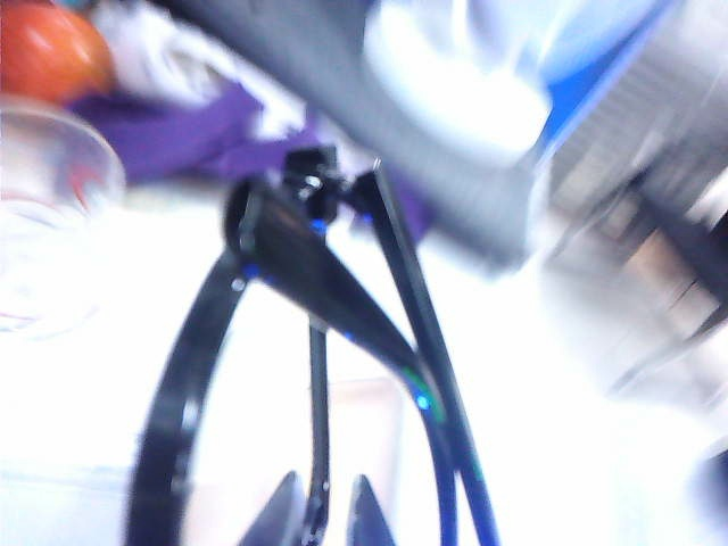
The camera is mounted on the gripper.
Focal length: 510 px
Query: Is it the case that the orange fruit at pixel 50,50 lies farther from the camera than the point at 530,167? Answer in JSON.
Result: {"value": false}
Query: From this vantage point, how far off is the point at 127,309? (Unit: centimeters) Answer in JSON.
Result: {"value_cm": 29}
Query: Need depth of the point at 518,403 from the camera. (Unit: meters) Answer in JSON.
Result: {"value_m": 0.37}
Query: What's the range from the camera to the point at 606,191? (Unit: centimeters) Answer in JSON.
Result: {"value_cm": 198}
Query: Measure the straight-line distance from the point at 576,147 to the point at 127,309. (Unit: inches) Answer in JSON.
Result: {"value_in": 75}
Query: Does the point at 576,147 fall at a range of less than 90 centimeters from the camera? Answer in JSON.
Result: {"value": false}
